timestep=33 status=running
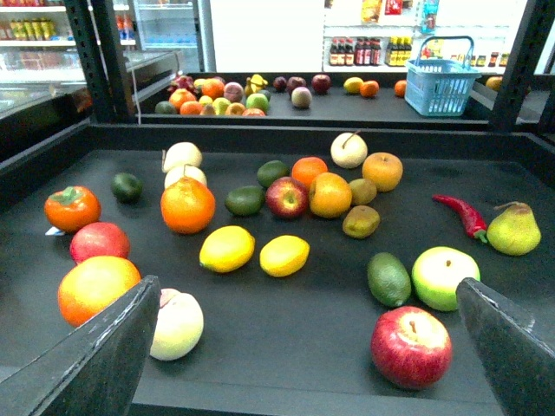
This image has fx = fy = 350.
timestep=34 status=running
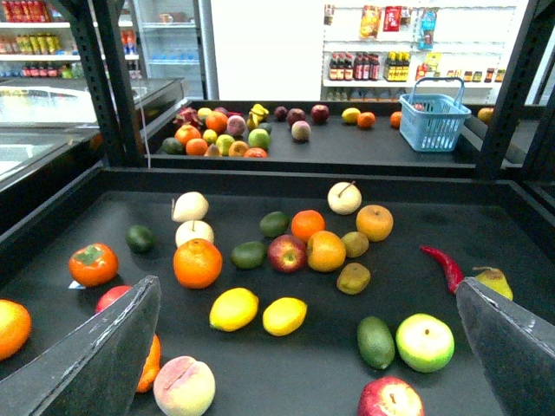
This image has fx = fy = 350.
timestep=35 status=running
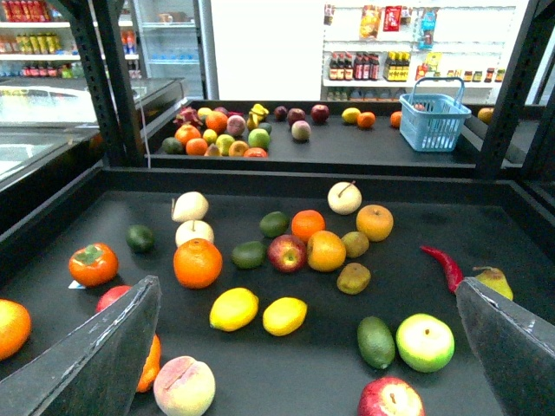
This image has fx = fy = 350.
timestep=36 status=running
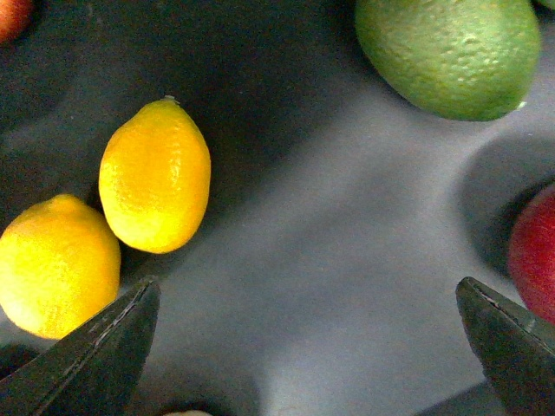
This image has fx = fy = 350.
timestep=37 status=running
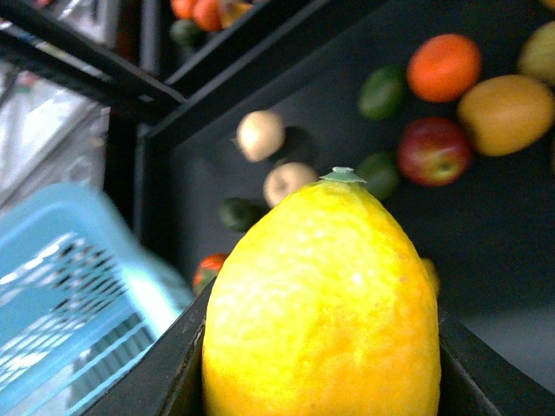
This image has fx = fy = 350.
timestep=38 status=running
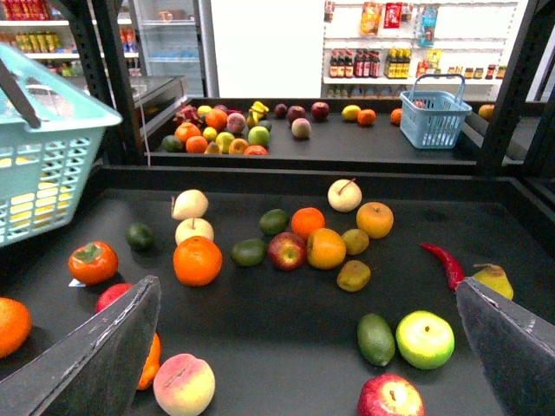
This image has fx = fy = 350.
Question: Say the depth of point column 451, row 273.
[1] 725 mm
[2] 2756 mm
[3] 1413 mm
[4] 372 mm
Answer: [1] 725 mm

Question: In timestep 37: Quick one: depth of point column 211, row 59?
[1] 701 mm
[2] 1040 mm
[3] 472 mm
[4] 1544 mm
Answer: [1] 701 mm

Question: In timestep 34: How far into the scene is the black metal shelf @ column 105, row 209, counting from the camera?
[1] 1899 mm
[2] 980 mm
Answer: [2] 980 mm

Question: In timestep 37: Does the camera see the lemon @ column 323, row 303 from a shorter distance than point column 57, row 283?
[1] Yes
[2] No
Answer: [1] Yes

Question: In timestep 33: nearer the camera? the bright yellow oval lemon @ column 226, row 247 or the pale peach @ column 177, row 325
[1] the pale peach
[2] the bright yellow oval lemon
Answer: [1] the pale peach

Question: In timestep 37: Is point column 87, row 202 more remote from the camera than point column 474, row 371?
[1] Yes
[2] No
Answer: [1] Yes

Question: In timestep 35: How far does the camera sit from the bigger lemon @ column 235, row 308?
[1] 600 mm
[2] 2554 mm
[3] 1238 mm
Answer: [1] 600 mm

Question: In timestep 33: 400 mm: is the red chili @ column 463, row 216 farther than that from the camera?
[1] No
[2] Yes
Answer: [2] Yes

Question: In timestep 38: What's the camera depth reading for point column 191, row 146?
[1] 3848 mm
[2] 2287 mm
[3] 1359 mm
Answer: [3] 1359 mm

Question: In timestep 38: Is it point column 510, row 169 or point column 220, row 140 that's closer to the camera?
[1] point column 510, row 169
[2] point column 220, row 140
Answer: [1] point column 510, row 169

